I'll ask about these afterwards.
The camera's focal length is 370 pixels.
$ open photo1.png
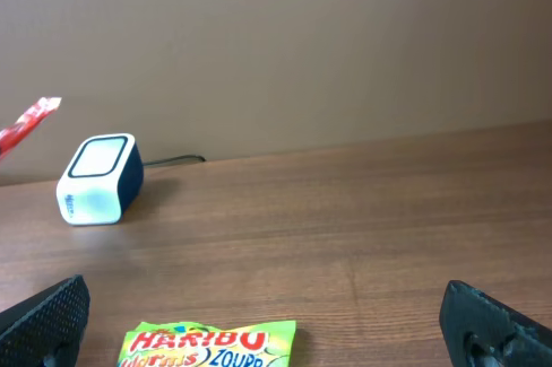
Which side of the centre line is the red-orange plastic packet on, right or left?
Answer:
left
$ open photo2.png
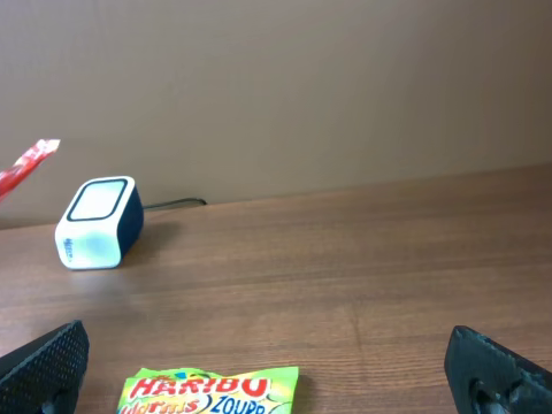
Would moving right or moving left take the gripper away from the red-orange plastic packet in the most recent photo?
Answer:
right
